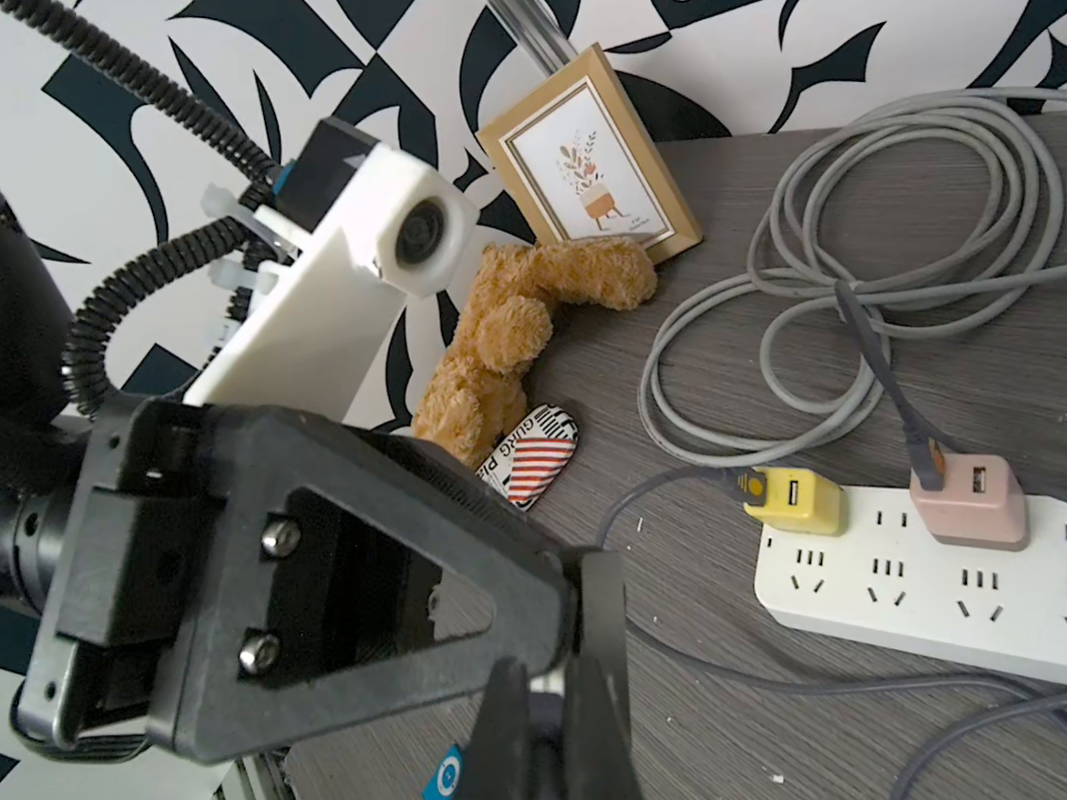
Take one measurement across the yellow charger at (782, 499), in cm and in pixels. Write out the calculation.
Actual size ≈ 6.0 cm
Opposite edges: (740, 495), (845, 505)
Size in pixels = √((845 − 740)² + (505 − 495)²) = 105 px
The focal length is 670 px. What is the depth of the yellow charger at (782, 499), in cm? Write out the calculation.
Depth = focal length × actual size ÷ size in pixels = 670 × 6.0 ÷ 105 = 38.3 cm
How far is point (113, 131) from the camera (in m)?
0.541
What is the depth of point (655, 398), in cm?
55.4
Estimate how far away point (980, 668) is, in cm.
33.0
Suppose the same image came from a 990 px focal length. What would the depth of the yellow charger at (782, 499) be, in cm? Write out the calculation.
Depth = focal length × actual size ÷ size in pixels = 990 × 6.0 ÷ 105 = 56.6 cm
